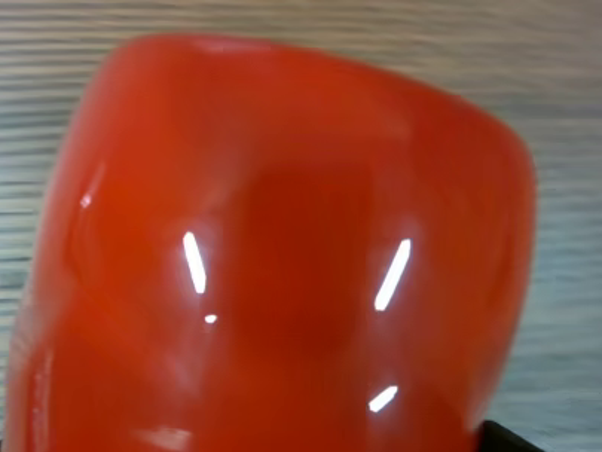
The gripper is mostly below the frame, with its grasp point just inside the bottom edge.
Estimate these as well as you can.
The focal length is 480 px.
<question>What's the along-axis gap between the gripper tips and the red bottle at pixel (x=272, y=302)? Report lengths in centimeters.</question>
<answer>0.9 cm.</answer>
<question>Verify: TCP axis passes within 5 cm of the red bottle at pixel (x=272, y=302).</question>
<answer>Yes.</answer>
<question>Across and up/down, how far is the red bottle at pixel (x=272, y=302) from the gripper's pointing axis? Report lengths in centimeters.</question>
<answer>0.1 cm to the right; 2.7 cm up.</answer>
